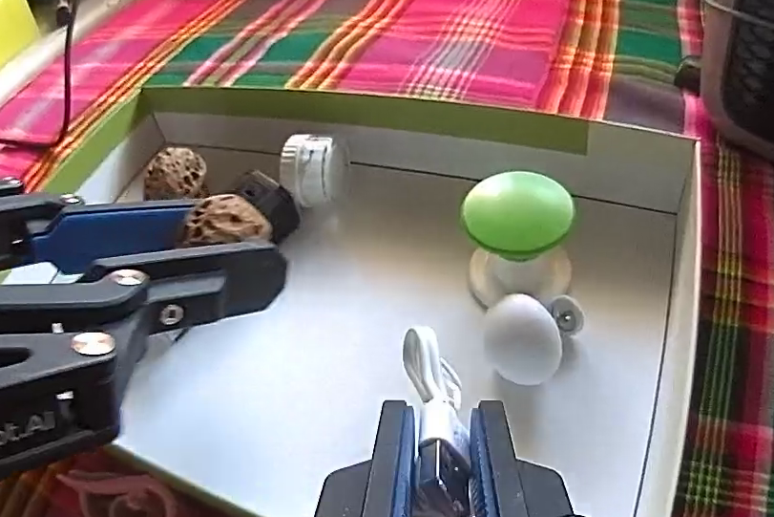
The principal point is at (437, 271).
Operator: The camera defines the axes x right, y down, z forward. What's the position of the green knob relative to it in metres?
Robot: (0.023, -0.016, 0.164)
